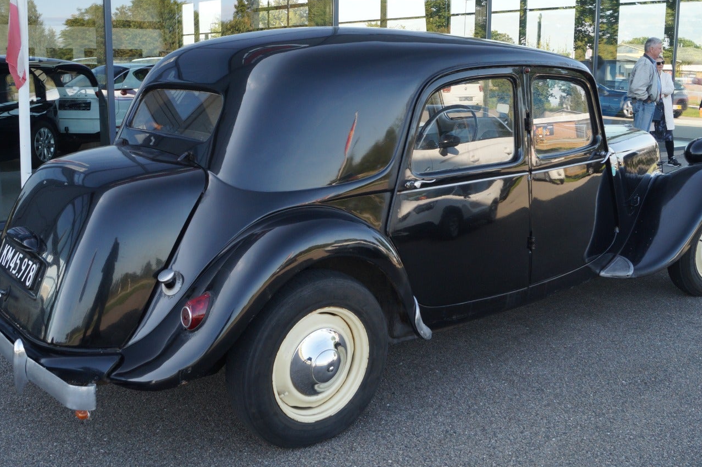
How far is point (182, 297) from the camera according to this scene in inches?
109

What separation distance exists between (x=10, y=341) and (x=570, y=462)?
2259mm

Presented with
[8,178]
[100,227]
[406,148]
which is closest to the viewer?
[100,227]

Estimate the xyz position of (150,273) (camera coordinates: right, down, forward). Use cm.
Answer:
(-76, 15, 279)

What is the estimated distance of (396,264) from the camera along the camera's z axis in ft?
10.2

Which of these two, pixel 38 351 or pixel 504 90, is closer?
pixel 38 351

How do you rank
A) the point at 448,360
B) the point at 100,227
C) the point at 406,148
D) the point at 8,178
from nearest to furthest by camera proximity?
1. the point at 100,227
2. the point at 406,148
3. the point at 448,360
4. the point at 8,178

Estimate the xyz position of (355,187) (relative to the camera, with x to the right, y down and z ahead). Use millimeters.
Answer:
(20, -199, 3186)

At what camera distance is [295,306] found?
2.84 m

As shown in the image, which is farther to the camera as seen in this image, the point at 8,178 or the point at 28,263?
the point at 8,178

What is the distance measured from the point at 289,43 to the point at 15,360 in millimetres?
1754

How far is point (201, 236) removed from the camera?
9.35 ft

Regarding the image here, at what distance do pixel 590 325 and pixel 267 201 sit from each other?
247 centimetres

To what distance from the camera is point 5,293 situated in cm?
310

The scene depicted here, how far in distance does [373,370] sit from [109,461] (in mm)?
1123

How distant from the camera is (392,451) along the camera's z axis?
9.97 feet

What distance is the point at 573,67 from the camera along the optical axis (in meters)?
4.15

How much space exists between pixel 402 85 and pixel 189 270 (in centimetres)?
129

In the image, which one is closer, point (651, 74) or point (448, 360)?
point (448, 360)

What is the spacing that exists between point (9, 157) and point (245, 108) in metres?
4.82

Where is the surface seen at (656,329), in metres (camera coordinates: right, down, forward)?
(1.84, 0.58, 4.43)

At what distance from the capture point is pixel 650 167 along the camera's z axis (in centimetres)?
507

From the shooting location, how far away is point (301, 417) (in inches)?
119
